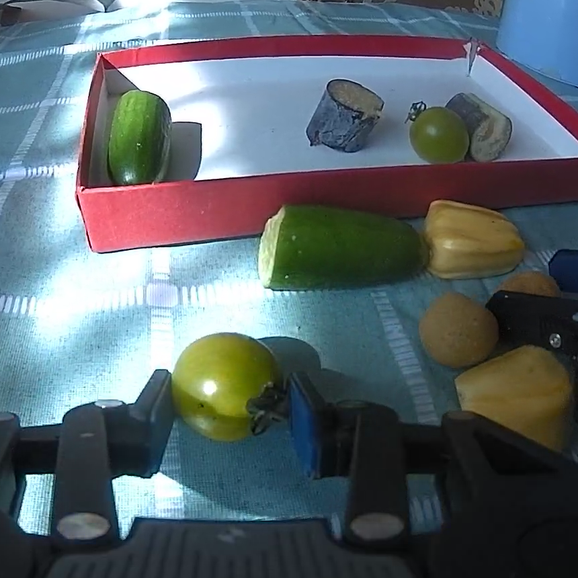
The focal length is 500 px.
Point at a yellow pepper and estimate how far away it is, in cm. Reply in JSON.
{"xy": [468, 239], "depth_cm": 19.7}
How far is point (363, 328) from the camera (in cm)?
19.2
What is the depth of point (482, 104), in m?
0.269
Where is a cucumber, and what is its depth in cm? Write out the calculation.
Pixel: (312, 245)
Edges: (342, 209), (342, 287)
Size in pixels = 287 - 209 = 78 px
Real size ≈ 3.1 cm
Depth = focal length * real size / size in pixels = 500 * 3.1 / 78 = 19.9 cm
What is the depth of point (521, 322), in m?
0.158
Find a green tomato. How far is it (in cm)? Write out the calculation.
Pixel: (222, 369)
Edges: (195, 430), (246, 336)
Size in pixels = sqrt((246 - 195)^2 + (430 - 336)^2) = 107 px
Real size ≈ 3.1 cm
Depth = focal length * real size / size in pixels = 500 * 3.1 / 107 = 14.5 cm
